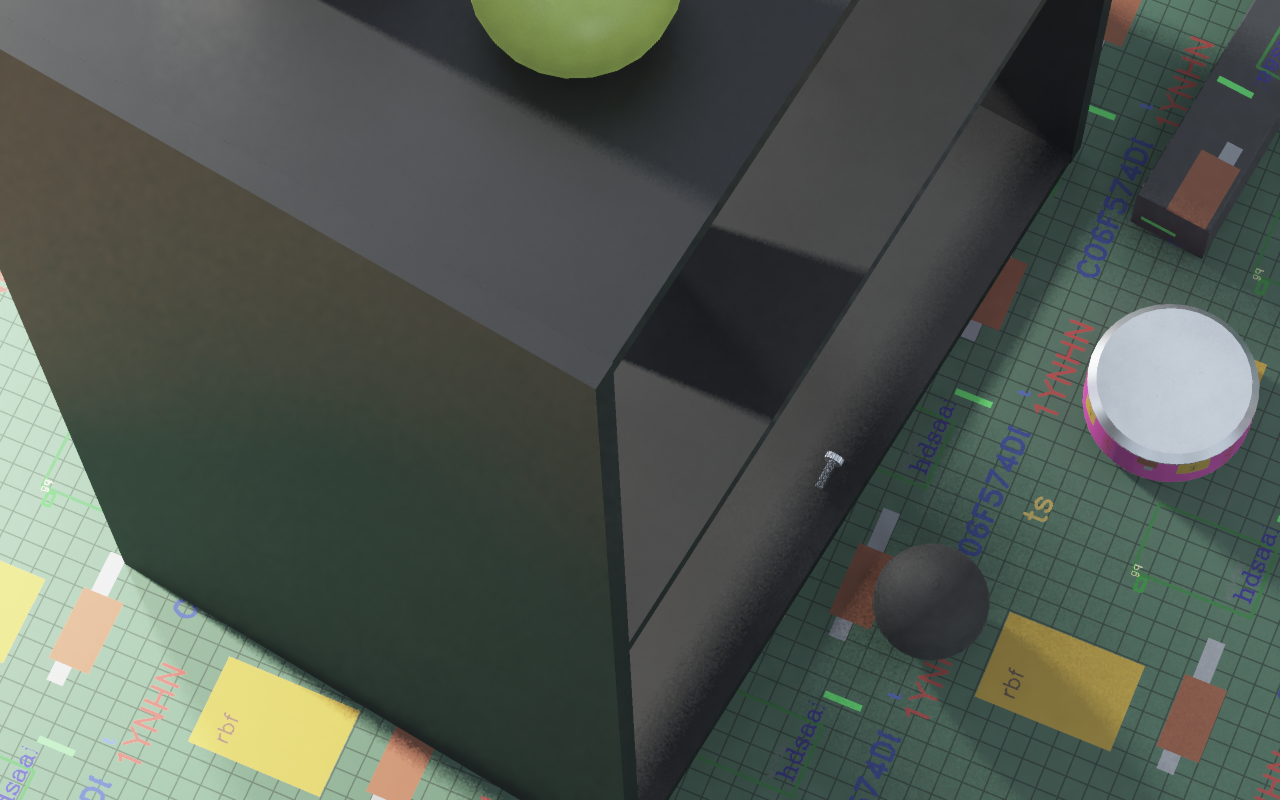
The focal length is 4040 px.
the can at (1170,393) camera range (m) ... 1.99
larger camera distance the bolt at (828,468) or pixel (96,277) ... bolt at (828,468)
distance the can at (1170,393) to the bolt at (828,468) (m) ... 0.17
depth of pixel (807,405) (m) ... 2.02
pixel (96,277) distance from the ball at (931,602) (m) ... 0.52
